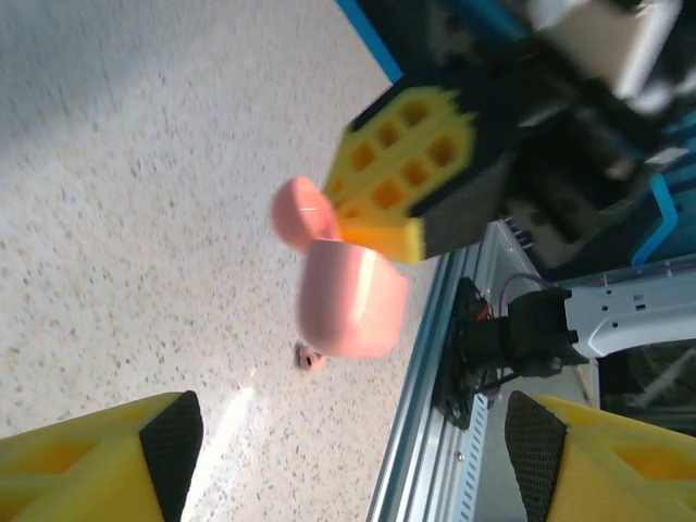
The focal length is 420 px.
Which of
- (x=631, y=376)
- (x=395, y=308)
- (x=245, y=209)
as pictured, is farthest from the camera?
(x=631, y=376)

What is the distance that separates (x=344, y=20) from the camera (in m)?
0.544

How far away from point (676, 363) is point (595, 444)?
168.91 inches

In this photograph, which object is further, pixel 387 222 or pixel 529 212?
pixel 529 212

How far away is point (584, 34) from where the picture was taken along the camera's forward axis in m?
0.125

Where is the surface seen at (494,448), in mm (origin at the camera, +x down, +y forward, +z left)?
(246, 551, -192)

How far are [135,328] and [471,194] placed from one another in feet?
0.740

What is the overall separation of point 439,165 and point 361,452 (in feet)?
1.017

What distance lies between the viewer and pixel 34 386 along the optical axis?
22.2 cm

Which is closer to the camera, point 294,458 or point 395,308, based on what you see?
point 395,308

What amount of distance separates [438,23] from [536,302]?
1.213 feet

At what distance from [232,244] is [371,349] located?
0.770ft

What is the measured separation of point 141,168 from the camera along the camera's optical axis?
0.296m

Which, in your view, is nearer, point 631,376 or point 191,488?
point 191,488

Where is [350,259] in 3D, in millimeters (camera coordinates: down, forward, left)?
(0, 112, -1)

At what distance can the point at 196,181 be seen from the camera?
1.066ft

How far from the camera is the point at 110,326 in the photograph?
0.256 m

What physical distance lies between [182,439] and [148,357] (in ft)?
0.684

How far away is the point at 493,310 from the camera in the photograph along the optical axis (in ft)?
2.059

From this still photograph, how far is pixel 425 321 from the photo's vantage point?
50.6cm

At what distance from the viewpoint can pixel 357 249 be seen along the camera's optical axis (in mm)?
113

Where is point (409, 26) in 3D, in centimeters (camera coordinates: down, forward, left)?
(-32.9, 59.2, -8.7)

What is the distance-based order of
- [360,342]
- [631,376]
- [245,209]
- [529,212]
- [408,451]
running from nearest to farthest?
[360,342], [529,212], [245,209], [408,451], [631,376]
